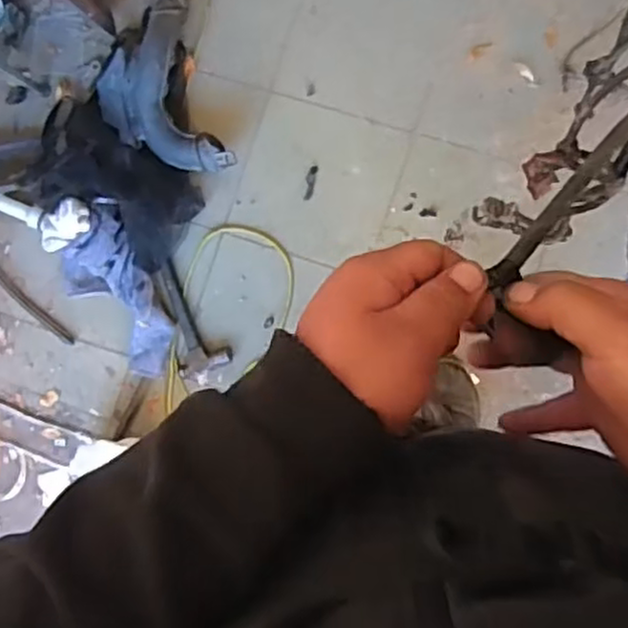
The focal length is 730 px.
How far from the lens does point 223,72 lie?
1.441 meters

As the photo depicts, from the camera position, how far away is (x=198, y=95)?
1.445 meters

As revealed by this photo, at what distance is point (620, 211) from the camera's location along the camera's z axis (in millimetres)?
1402

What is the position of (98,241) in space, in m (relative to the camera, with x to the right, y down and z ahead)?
(-0.424, -0.144, 1.391)

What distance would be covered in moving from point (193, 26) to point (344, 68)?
1.060 feet

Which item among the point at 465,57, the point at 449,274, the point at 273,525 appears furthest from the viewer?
the point at 465,57

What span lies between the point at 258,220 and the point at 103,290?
342mm

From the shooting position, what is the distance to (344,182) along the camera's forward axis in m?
1.445

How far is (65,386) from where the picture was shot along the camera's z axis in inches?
57.53

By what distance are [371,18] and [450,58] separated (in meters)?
0.170

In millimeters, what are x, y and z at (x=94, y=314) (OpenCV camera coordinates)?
(-447, -2, 1453)

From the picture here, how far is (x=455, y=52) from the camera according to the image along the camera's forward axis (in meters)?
1.392

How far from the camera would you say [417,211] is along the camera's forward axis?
1.431 metres

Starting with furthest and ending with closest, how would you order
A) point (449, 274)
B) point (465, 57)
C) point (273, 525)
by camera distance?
point (465, 57), point (449, 274), point (273, 525)

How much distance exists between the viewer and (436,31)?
137.3 centimetres

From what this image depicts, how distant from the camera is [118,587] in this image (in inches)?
12.42

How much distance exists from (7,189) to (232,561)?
1311 mm

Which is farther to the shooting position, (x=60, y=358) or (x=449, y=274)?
(x=60, y=358)

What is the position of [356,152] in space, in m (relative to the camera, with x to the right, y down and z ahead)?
(0.083, -0.326, 1.439)

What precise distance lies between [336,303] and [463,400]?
3.447 ft

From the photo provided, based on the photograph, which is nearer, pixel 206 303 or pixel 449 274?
pixel 449 274

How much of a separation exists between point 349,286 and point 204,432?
0.101m

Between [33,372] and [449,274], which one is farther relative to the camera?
[33,372]
